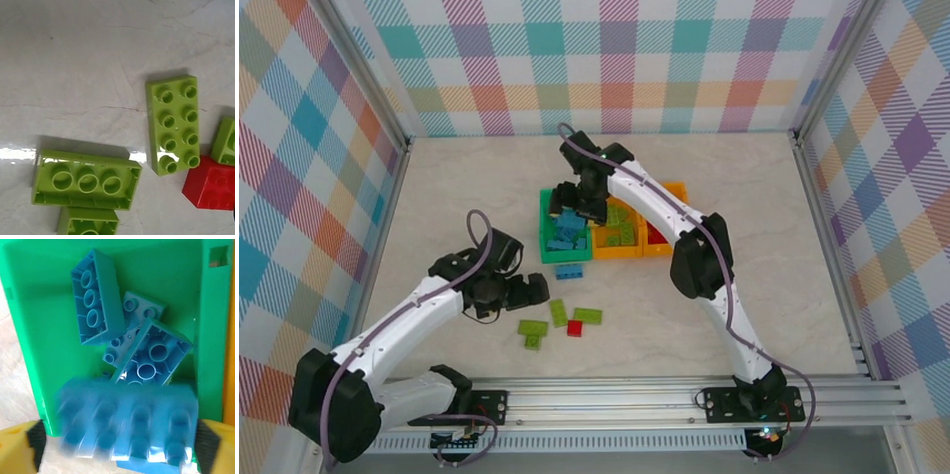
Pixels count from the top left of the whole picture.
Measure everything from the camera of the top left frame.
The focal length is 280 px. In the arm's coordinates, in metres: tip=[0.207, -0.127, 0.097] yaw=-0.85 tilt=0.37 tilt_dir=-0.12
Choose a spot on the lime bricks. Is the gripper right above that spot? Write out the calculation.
Lime bricks: pixel (87, 179)
Where the gripper would land: (58, 127)
Gap right in the image ≈ 0.016 m
Gap up in the image ≈ -0.034 m
Image right, in the arm's axes = (cos(yaw), sin(yaw)) = (cos(-0.85), sin(-0.85)) = (0.660, -0.751)
Image up, in the arm's axes = (-sin(yaw), cos(yaw)) = (0.751, 0.660)
Move = gap right * image right + gap up * image up = 0.016 * (0.660, -0.751) + (-0.034) * (0.751, 0.660) = (-0.015, -0.034) m
Target = tip + move = (0.207, -0.127) + (-0.015, -0.034) = (0.192, -0.161) m
Length of the move = sqrt((-0.015)^2 + (-0.034)^2) = 0.037 m
Lined up (within 0.02 m)? 0.037 >= 0.02, so no
